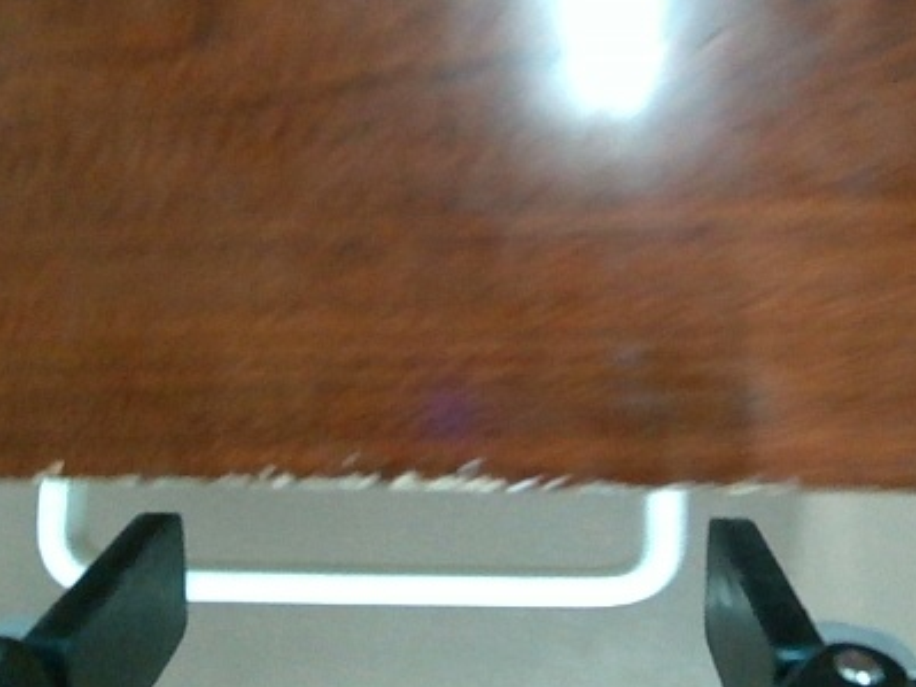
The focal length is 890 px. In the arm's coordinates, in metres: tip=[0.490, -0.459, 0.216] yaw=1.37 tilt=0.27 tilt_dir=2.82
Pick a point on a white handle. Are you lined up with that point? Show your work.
White handle: at (664, 511)
Where the gripper would land: (447, 552)
Gap right in the picture ≈ 0.055 m
Gap up in the picture ≈ -0.001 m
Picture right, in the arm's axes = (cos(yaw), sin(yaw)) = (cos(1.37), sin(1.37)) = (0.199, 0.980)
Picture up, in the arm's axes = (-sin(yaw), cos(yaw)) = (-0.980, 0.199)
Move = gap right × picture right + gap up × picture up = 0.055 × (0.199, 0.980) + (-0.001) × (-0.980, 0.199) = (0.012, 0.054) m
New position = tip + move = (0.490, -0.459) + (0.012, 0.054) = (0.502, -0.405) m
Length of the move = √(0.012² + 0.054²) = 0.055 m
Lined up (within 0.02 m)? 0.055 ≥ 0.02, so no
